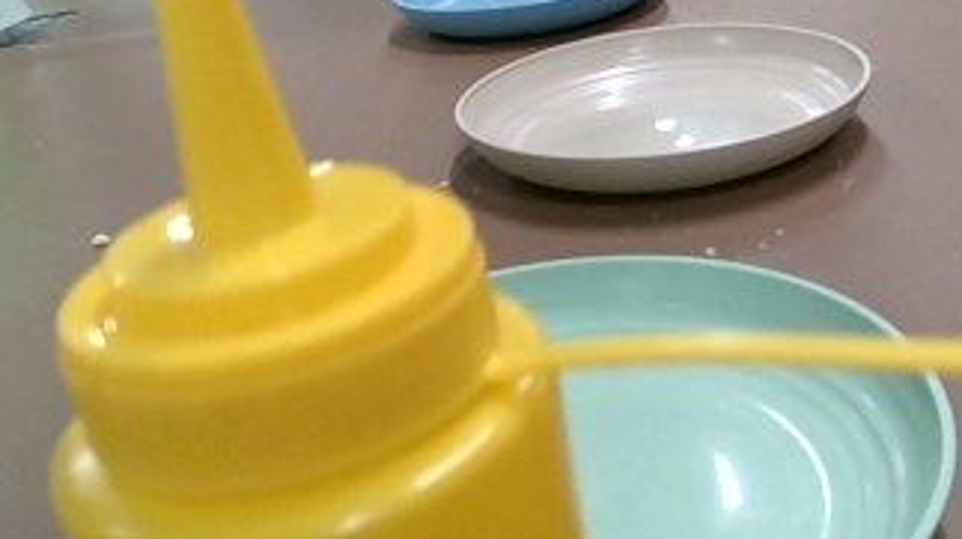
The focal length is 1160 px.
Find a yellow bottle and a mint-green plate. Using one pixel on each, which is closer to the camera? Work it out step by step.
Yellow bottle: pixel (317, 507), depth ≈ 8.8 cm
Mint-green plate: pixel (760, 504), depth ≈ 29.1 cm
Compare the depths: 8.8 < 29.1
Closer to the camera: yellow bottle
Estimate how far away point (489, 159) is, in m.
0.52
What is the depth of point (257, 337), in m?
0.09
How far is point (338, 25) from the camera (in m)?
0.86
